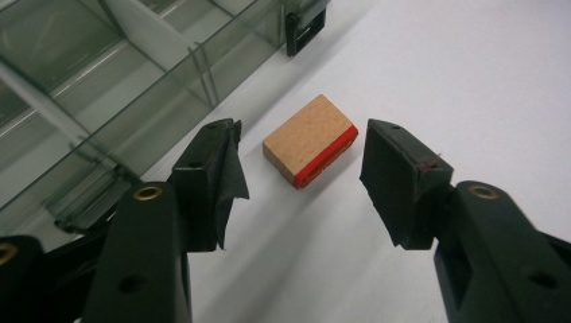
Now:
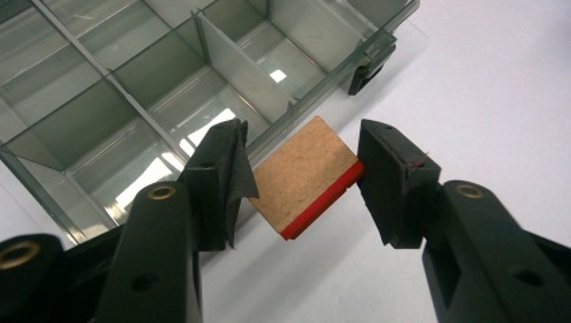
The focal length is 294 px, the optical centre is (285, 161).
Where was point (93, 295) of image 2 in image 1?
on the gripper
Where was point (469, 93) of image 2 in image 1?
[432, 44]
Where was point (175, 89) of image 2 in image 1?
[86, 68]
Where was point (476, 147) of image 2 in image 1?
[447, 101]
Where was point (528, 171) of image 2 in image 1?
[514, 123]
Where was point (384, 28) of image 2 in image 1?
out of view
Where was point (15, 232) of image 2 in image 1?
out of view
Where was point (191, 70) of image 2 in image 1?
[103, 45]
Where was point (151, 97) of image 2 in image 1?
[51, 76]
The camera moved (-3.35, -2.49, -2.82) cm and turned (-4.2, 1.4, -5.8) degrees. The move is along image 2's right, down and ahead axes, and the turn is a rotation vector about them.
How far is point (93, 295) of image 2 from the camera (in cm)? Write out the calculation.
In image 1: it moves with the camera, so can't triangulate
Estimated depth: about 6.3 cm
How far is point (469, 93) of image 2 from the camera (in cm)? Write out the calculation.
In image 1: (432, 44)
Lens distortion: small
Corrected for the turn = (432, 44) rotated by (4.2, -1.4, 5.8) degrees = (440, 36)
Disparity in y = 36 - 93 = -57 px
Pixels from centre = 36 - 161 = -125 px
Depth = (focal length * move down - pixels from centre * move ahead) / disparity = (294 * (-2.49) - (-125) * (-2.82)) / (-57) = (-732.06 - 352.5) / (-57) = -1084.56 / (-57) = 19.0 cm
